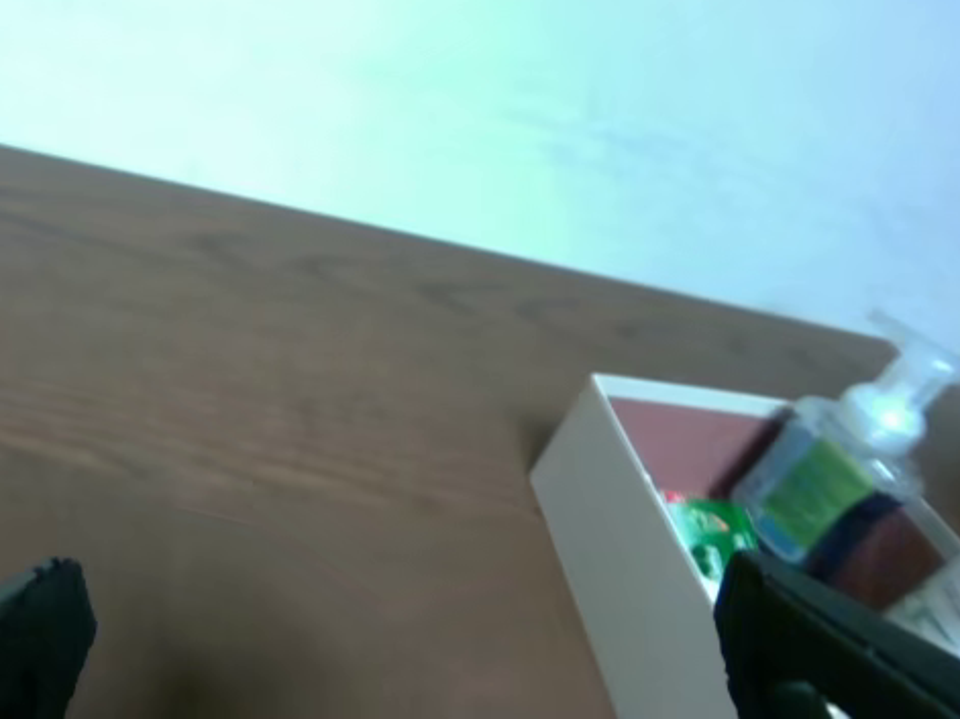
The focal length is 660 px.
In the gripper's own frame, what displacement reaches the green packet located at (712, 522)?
The TCP reaches the green packet located at (712, 522) after a tool-frame translation of 0.194 metres right, 0.193 metres down and 0.239 metres forward.
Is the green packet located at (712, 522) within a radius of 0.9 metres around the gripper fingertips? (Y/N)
Y
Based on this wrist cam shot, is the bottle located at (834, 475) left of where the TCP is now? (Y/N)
N
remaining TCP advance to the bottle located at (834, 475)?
The forward offset of the bottle located at (834, 475) from the gripper's fingertips along the approach axis is 0.236 metres.
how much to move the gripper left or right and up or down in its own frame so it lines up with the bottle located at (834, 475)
To line the gripper up with the bottle located at (834, 475) in its own frame, it should move 0.256 metres right and 0.156 metres down.
